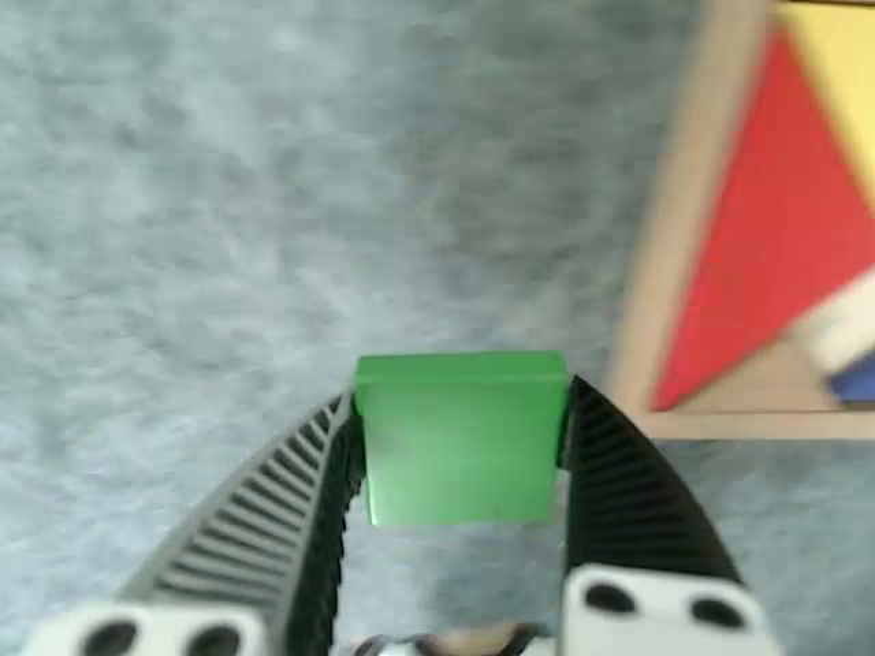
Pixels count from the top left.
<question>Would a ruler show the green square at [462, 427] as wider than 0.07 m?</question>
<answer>no</answer>
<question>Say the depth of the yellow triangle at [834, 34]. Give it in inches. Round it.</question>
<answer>5</answer>
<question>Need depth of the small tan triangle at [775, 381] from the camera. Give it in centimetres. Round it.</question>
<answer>18</answer>
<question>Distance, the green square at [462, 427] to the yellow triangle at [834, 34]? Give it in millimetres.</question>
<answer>111</answer>
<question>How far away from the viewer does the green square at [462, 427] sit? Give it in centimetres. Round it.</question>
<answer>11</answer>
